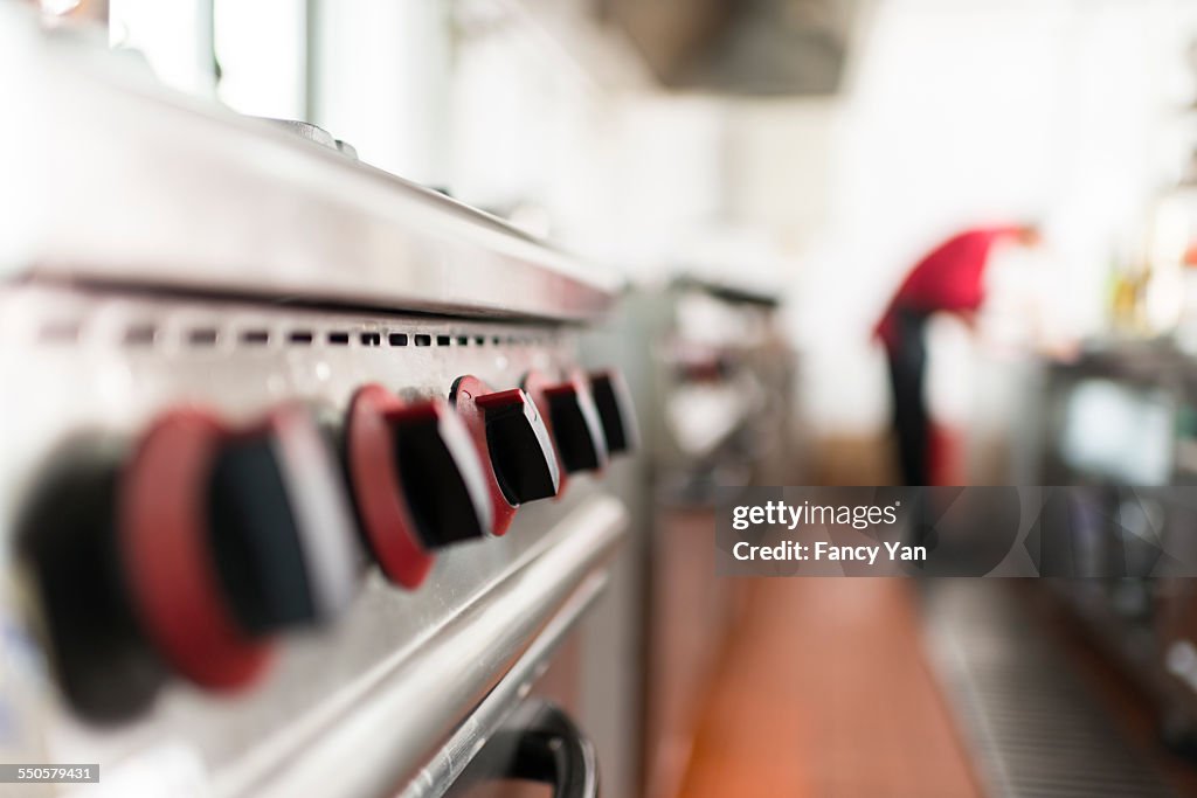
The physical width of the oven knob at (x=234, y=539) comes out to 7.0 centimetres.
